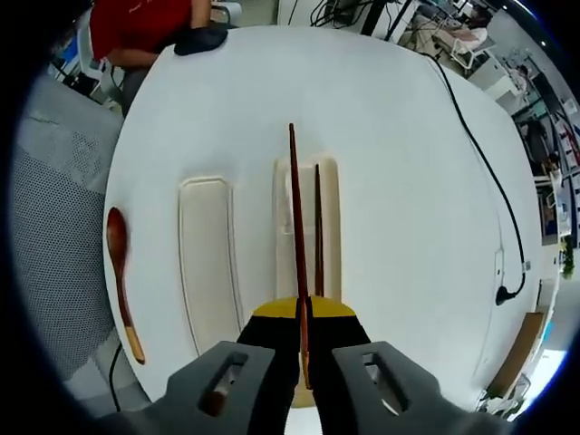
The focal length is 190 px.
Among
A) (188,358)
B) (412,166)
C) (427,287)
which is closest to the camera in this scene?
(188,358)

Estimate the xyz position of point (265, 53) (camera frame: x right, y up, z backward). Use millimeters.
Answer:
(-51, 234, -206)

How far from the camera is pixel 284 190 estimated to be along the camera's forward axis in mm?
171

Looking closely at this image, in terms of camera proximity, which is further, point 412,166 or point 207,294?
point 412,166

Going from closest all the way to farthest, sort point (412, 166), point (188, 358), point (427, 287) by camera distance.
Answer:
point (188, 358) → point (427, 287) → point (412, 166)

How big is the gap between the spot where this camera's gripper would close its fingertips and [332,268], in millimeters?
33

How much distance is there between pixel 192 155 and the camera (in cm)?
16.8

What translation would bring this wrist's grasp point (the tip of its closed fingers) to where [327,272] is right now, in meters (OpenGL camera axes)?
(0.012, 0.005, -0.027)

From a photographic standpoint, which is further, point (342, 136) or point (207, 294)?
point (342, 136)

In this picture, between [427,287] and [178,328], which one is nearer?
[178,328]

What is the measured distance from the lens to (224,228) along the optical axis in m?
0.159

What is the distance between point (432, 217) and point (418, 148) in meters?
0.090

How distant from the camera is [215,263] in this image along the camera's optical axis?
0.153m

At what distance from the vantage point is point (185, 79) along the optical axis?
186 millimetres

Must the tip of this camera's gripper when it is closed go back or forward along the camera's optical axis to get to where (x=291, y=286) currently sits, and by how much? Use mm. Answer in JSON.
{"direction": "forward", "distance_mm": 28}

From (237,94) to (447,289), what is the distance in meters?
0.348

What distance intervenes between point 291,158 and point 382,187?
97 mm

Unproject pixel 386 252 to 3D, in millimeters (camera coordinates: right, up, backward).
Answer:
(85, -39, -171)

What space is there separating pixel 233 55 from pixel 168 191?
21.8cm

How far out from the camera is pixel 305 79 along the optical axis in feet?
0.657

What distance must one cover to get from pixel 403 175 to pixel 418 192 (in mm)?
27

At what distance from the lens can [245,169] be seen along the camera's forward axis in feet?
0.561

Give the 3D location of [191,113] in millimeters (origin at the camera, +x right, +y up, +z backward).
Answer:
(-126, 115, -176)

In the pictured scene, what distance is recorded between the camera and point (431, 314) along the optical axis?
0.165 meters

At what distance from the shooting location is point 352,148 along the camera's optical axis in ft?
0.614

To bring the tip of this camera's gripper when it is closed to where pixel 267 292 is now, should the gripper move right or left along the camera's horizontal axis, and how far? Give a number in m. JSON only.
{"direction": "left", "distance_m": 0.039}

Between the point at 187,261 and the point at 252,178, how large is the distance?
98mm
